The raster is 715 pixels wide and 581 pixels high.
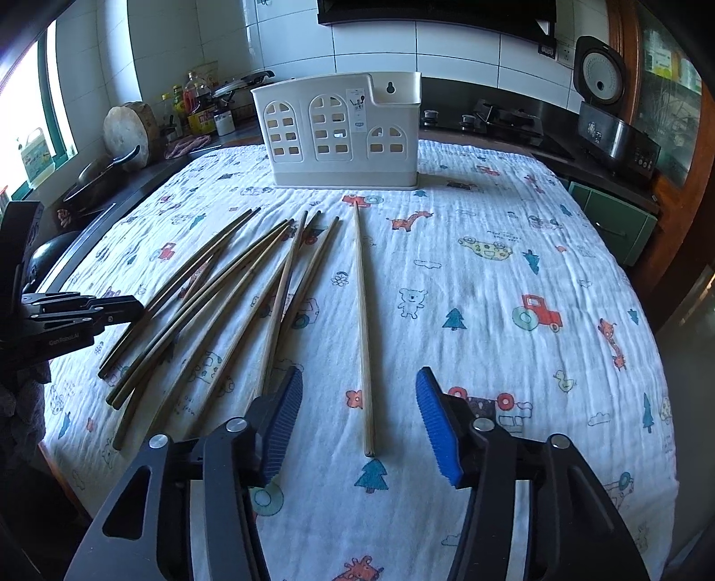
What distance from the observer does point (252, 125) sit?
0.766m

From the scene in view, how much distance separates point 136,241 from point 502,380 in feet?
1.484

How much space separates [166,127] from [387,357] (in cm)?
109.9

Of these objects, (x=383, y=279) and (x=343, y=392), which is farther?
(x=383, y=279)

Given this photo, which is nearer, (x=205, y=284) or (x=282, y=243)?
(x=205, y=284)

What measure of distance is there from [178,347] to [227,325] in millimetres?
45

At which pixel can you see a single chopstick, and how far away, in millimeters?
(363, 322), 174 millimeters

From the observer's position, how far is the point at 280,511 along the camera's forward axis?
10.6cm

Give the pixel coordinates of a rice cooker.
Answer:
(599, 72)

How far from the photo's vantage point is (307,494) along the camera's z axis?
0.113 meters

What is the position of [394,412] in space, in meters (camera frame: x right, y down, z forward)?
(0.021, 0.058, 0.141)

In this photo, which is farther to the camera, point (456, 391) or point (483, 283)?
point (483, 283)

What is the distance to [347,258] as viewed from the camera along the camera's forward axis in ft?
0.734

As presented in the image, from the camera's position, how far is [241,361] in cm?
16.7

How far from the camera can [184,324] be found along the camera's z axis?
0.607 feet

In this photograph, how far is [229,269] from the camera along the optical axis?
0.220 meters

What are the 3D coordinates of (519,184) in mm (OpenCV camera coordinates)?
(235, -174, 321)

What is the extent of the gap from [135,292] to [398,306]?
267 mm

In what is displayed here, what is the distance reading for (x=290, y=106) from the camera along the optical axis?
24.2 centimetres
